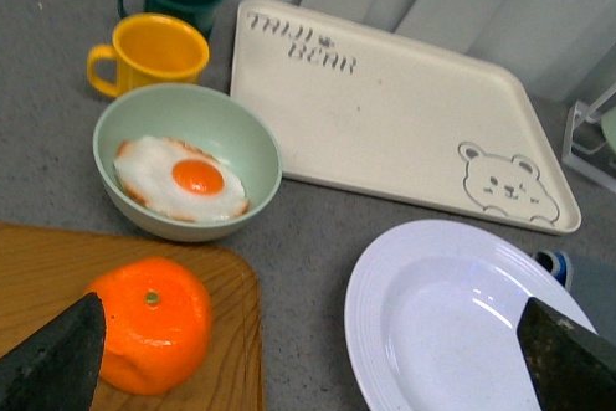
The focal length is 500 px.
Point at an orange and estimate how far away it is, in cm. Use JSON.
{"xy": [155, 302], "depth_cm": 25.6}
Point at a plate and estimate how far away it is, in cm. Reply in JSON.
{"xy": [440, 289], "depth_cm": 39.8}
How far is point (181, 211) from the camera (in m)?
0.35
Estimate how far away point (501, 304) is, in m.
0.40
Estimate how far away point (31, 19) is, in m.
0.47
